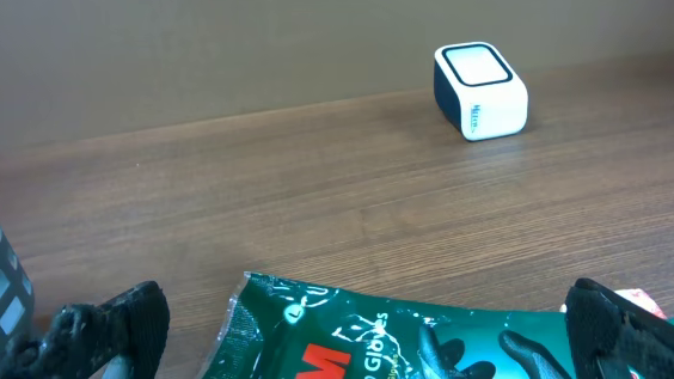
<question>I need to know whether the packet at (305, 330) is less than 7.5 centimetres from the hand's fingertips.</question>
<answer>no</answer>
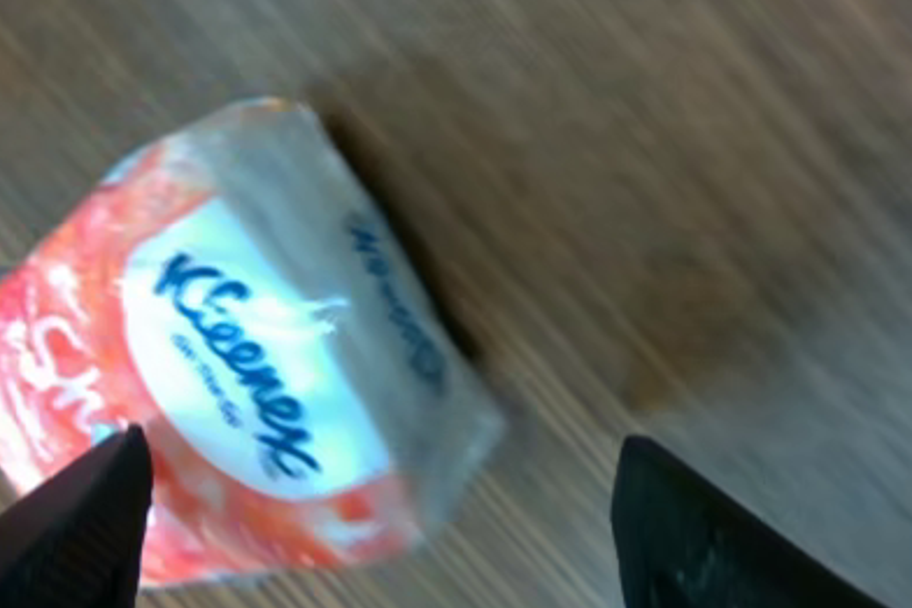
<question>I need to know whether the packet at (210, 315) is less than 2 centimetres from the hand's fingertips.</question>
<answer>no</answer>
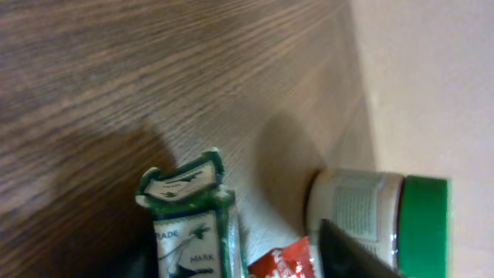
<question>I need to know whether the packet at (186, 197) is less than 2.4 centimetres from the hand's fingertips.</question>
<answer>no</answer>
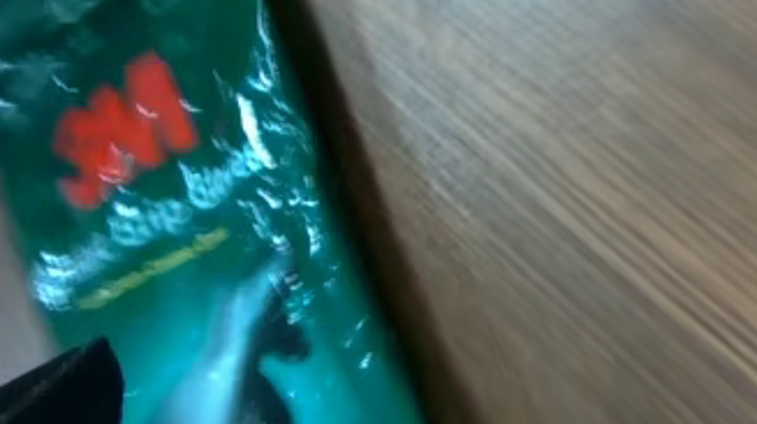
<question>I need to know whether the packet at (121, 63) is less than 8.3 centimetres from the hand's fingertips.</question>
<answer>no</answer>
